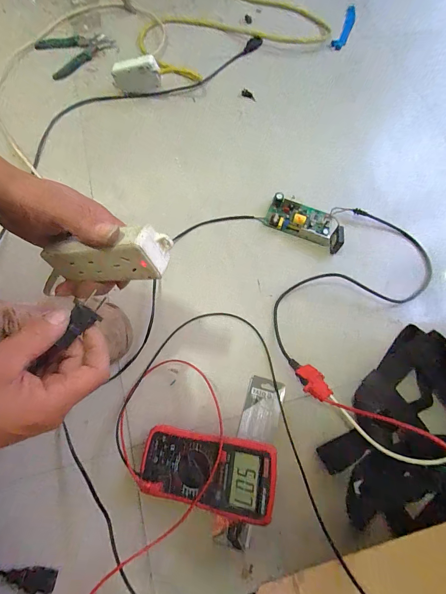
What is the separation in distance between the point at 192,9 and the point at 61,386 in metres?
1.040

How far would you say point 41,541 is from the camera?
426 mm

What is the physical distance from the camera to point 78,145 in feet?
2.360

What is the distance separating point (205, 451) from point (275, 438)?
0.382ft

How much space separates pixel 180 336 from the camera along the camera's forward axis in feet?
1.679

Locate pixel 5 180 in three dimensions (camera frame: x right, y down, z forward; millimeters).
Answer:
(-180, -97, 247)

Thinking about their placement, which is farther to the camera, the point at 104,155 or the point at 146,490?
the point at 104,155

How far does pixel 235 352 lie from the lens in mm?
508

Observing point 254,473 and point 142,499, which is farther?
point 142,499

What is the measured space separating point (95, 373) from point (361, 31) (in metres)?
1.044

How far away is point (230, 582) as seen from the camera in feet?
1.312

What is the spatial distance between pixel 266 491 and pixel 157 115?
0.760 meters

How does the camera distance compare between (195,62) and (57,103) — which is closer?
(57,103)

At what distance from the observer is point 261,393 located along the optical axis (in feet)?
1.590

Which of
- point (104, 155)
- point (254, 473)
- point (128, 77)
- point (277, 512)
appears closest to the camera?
point (254, 473)

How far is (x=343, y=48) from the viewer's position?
0.751 m

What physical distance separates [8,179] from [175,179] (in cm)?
56.5

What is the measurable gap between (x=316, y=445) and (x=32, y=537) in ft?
1.421

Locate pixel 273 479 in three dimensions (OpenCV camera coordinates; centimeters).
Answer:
(6.5, 23.4, 38.1)

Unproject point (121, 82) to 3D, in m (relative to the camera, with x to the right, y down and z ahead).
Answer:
(-0.218, -0.464, 0.642)

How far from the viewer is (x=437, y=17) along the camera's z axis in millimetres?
957

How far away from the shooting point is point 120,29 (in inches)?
28.38

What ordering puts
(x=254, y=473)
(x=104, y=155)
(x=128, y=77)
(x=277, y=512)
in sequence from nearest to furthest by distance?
(x=254, y=473)
(x=277, y=512)
(x=128, y=77)
(x=104, y=155)
